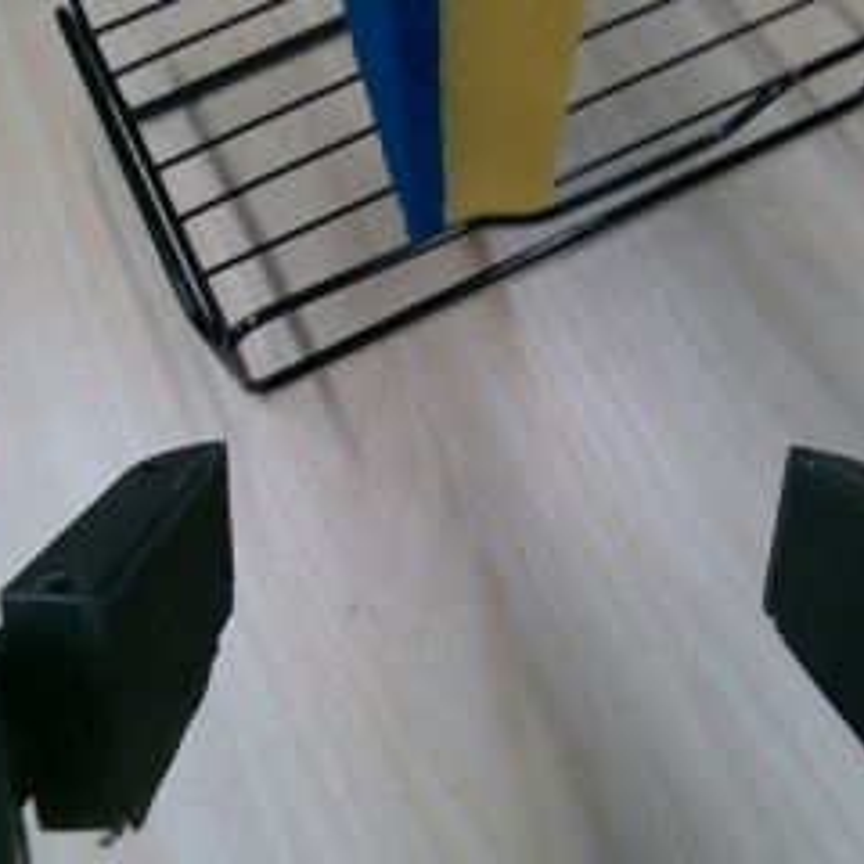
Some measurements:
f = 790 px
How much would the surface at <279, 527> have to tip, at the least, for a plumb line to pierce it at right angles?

Around 0 deg

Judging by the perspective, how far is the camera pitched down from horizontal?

Around 70 deg

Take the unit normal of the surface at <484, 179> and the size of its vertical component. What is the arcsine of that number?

Around 2 deg

